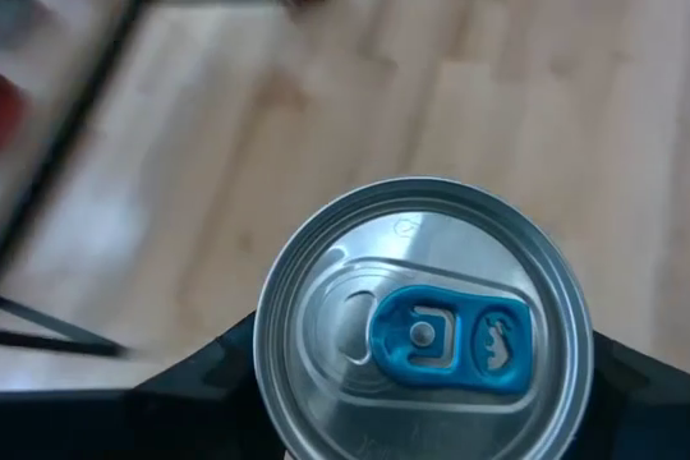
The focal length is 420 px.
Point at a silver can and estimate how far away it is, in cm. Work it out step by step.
Position in the image: (423, 330)
Opposite edges: (257, 318), (588, 318)
Span in pixels = 588 - 257 = 331 px
True span ≈ 5.8 cm
Depth = focal length × true span / span in pixels = 420 × 5.8 / 331 = 7.4 cm
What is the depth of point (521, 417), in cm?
6.8
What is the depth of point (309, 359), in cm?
7.1
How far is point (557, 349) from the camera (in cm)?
7.4
